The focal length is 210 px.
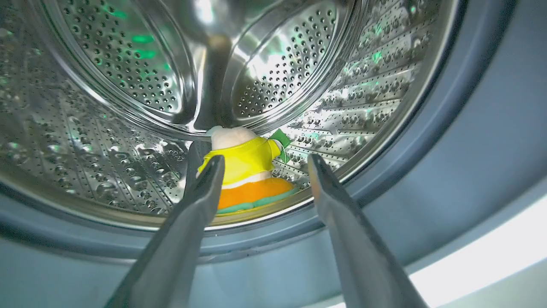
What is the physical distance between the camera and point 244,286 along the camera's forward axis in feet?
0.555

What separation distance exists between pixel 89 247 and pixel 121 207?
4.5 cm

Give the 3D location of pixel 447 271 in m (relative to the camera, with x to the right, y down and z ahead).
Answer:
(0.124, 0.086, 0.140)

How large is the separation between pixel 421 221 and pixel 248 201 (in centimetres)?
17.1

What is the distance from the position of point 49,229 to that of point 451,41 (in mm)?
308

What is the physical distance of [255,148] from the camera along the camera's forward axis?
11.56 inches

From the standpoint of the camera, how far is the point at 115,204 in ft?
0.611

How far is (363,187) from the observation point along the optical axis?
18.7 cm

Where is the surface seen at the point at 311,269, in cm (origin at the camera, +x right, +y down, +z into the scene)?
(3.2, 9.8, 16.8)

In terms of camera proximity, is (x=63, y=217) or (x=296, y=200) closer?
(x=63, y=217)

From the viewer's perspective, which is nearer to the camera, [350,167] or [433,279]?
[433,279]

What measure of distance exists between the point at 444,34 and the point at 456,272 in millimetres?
175

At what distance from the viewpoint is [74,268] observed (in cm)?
13.1

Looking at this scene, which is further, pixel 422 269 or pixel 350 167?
pixel 350 167

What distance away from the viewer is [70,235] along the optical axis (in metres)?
0.141

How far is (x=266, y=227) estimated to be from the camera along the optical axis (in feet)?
0.689

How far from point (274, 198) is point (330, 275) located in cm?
10.3

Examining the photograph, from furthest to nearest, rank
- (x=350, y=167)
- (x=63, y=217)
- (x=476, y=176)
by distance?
(x=350, y=167)
(x=63, y=217)
(x=476, y=176)

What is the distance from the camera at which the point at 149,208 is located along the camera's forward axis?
212 millimetres

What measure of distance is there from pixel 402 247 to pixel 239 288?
0.129 metres

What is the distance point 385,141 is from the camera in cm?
18.1

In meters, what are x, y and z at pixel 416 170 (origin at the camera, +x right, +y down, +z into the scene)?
(0.107, 0.015, 0.150)

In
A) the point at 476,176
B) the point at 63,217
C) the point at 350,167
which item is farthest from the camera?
the point at 350,167
